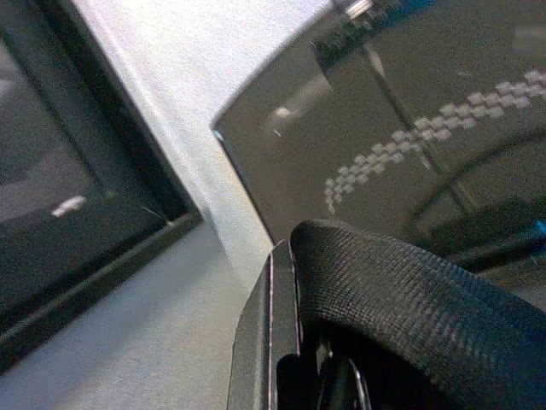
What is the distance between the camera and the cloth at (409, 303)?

2.5 inches

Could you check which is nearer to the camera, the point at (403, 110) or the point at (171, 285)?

the point at (403, 110)

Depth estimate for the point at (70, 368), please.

13.6 inches

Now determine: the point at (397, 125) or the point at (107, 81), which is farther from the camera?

the point at (107, 81)

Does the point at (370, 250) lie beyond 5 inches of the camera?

no

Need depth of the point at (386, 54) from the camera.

12.9 inches

